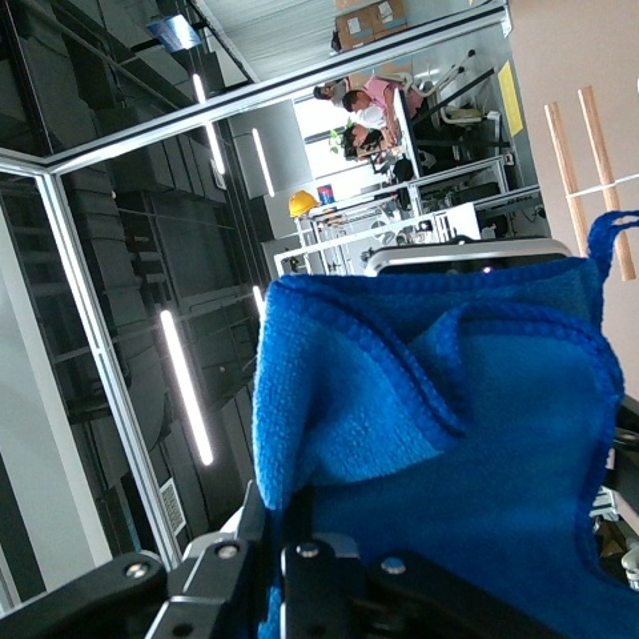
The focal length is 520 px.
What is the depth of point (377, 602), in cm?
10.6
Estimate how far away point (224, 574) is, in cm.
10.8
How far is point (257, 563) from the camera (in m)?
0.121
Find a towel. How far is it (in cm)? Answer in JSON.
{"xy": [442, 406], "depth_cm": 14.1}
